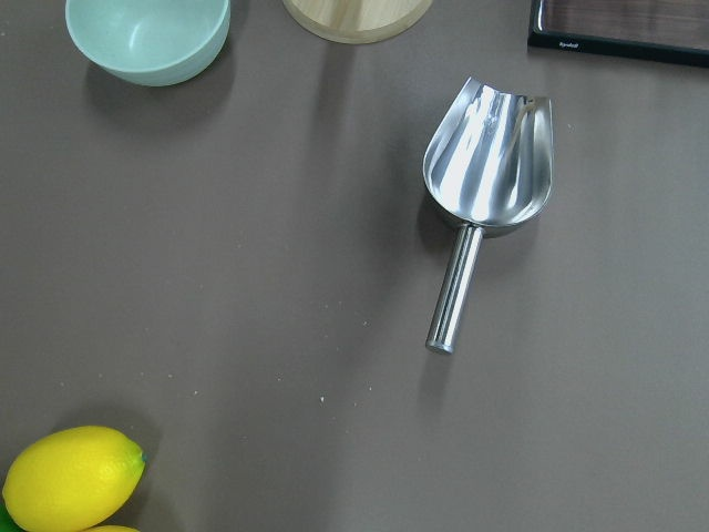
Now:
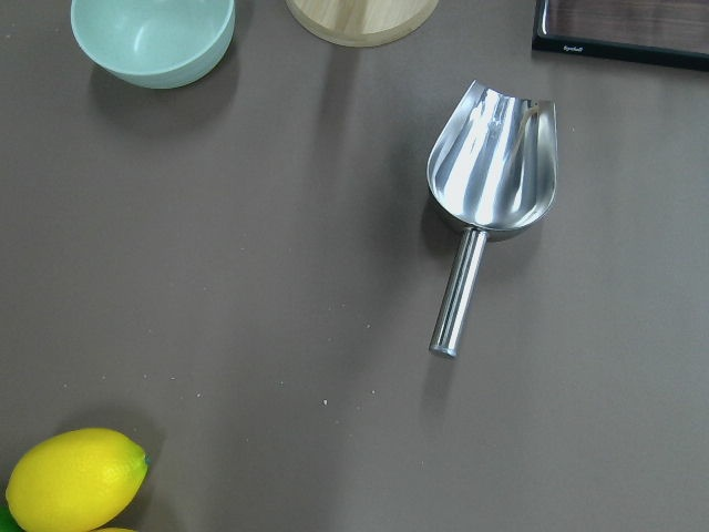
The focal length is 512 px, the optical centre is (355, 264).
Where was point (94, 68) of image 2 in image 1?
[90, 65]
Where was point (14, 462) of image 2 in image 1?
[12, 461]
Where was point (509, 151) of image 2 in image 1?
[504, 147]
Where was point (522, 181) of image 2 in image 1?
[518, 177]
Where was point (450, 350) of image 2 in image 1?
[446, 347]
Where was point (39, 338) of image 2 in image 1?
[35, 336]
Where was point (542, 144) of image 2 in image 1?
[538, 140]
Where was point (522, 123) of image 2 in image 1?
[518, 119]
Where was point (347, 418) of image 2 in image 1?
[344, 415]
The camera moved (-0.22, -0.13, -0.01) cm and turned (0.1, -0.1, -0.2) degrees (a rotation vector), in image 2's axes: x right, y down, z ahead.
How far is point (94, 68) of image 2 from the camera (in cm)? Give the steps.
Match in image 1: (90, 65)
Lens distortion: small
Corrected for the turn = (90, 65) rotated by (-0.1, 0.1, 0.2) degrees = (92, 65)
Disparity in y = 65 - 68 = -3 px, too small to triangulate
Depth by eye ≈ 46.7 cm
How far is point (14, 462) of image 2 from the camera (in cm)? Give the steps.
Match in image 1: (12, 461)
Lens distortion: small
Corrected for the turn = (12, 461) rotated by (-0.1, 0.1, 0.2) degrees = (12, 461)
Disparity in x = 12 - 14 = -2 px, too small to triangulate
Depth by eye ≈ 38.9 cm
